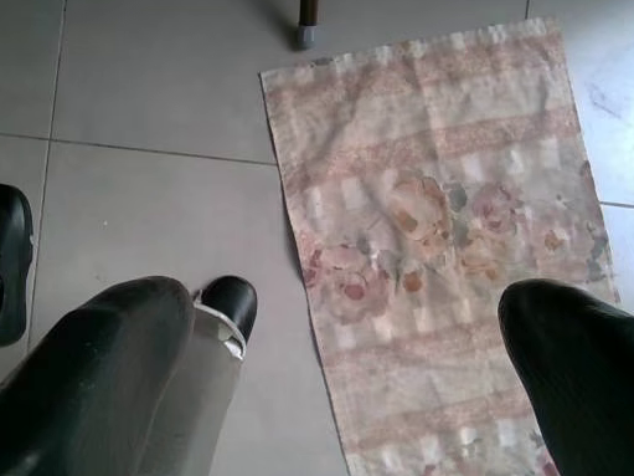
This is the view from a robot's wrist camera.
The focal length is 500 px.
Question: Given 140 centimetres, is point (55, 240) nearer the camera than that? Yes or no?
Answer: Yes.

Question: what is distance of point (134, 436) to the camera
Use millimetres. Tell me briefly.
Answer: The range from the camera to point (134, 436) is 75 millimetres.

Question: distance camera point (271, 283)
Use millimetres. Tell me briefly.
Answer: In camera coordinates, point (271, 283) has a depth of 628 millimetres.

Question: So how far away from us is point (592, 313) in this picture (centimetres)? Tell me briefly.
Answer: The distance between the lens and point (592, 313) is 7.8 centimetres.

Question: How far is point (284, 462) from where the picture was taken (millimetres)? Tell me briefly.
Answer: Point (284, 462) has a depth from the camera of 629 millimetres.

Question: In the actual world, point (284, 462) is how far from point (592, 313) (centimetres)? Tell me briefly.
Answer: The direct distance between point (284, 462) and point (592, 313) works out to 62.0 centimetres.

